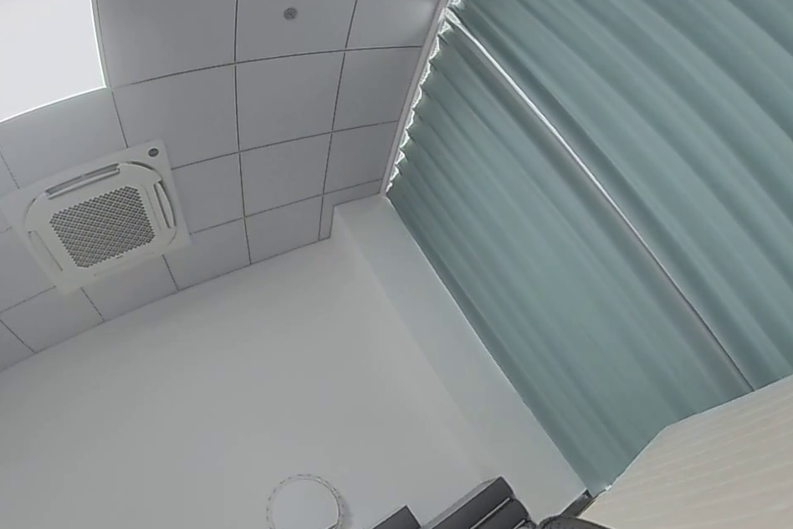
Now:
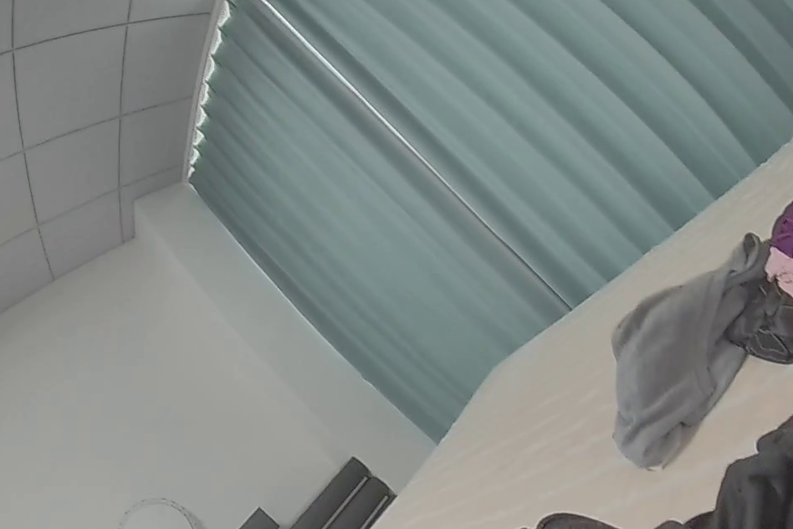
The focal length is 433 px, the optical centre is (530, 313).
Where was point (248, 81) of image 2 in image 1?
[455, 114]
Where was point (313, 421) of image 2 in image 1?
[470, 435]
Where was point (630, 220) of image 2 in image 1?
out of view
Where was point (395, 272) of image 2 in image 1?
[576, 314]
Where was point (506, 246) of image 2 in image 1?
[693, 310]
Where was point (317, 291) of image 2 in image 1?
[495, 316]
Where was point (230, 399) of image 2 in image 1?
[396, 399]
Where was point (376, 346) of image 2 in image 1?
[542, 377]
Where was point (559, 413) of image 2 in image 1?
[747, 513]
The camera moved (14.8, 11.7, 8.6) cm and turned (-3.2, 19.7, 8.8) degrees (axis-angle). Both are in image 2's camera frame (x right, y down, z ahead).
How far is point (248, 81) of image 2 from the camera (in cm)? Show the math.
Same point in image 1: (455, 114)
Lens distortion: too large to triangulate
Depth by eye ≈ 200.5 cm
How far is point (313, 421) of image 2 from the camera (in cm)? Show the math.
Same point in image 1: (470, 435)
Lens distortion: too large to triangulate
Depth by eye ≈ 258.7 cm
